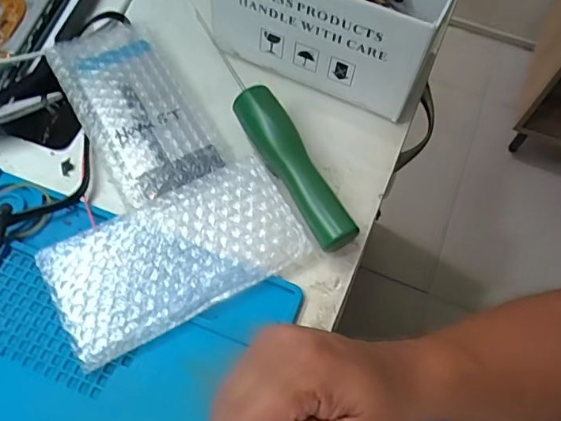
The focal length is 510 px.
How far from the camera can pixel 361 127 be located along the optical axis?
1.406 feet

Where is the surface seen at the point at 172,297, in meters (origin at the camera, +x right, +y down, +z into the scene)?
(-0.071, 0.057, 0.335)

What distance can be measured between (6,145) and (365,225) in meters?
0.288

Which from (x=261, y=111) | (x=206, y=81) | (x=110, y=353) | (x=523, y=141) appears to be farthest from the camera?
(x=523, y=141)

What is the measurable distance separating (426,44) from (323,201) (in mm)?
127

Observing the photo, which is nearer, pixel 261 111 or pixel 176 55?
pixel 261 111

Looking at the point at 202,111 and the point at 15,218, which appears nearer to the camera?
the point at 15,218

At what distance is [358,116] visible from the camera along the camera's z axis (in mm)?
429

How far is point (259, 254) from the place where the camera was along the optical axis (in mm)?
352

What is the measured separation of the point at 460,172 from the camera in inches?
50.16

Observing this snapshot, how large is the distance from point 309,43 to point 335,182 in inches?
4.32

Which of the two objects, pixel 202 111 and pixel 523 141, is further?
pixel 523 141

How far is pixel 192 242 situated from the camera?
35.2cm

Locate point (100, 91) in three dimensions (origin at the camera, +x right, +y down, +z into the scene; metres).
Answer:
(-0.144, -0.095, 0.406)

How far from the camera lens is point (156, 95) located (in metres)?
0.413

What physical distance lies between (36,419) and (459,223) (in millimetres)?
1147

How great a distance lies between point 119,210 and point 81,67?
130 millimetres

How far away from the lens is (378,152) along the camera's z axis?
1.365 feet

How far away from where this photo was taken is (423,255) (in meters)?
1.187

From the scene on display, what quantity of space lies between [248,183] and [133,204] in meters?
0.084

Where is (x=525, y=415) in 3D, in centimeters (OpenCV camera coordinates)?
(16.8, 14.0, 35.6)

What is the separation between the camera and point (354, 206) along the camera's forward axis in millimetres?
392

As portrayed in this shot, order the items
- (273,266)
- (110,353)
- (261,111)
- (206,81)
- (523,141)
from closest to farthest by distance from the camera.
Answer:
1. (110,353)
2. (273,266)
3. (261,111)
4. (206,81)
5. (523,141)
